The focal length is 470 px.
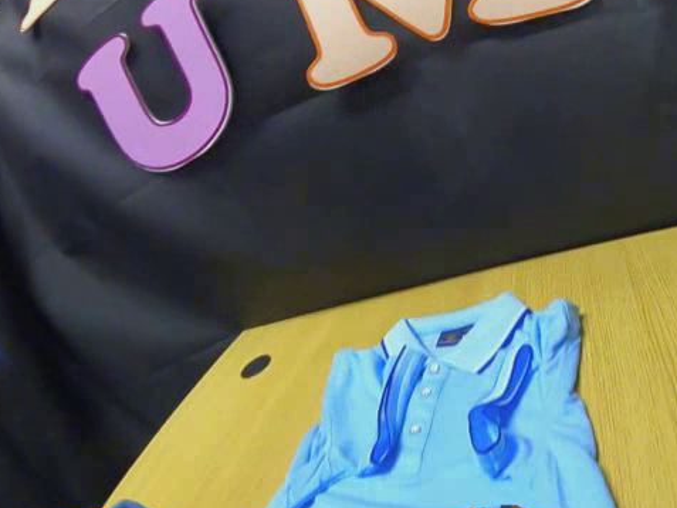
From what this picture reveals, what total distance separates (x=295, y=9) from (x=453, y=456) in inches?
22.27

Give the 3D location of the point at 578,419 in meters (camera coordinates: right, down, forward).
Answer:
(0.160, 0.129, 0.259)

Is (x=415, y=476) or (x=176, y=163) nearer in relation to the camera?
(x=415, y=476)

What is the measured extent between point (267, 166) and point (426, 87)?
23.7cm

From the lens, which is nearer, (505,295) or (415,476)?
(415,476)

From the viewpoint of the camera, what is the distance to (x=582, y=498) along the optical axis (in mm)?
197

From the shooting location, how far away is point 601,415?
0.260 metres

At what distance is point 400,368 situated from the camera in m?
0.407

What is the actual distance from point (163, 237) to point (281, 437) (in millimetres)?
437

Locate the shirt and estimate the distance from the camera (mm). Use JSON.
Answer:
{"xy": [433, 450], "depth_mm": 311}

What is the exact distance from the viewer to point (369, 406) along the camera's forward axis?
39.7cm

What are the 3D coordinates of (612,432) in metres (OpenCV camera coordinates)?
(0.177, 0.135, 0.239)

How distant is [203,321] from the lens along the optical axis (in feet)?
2.606

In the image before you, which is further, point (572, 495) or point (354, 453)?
point (354, 453)

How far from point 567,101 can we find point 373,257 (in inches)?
13.33

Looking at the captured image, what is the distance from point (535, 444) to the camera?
10.22 inches

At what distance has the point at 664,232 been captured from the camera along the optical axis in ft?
1.468

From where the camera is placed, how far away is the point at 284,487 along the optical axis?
34.0 centimetres
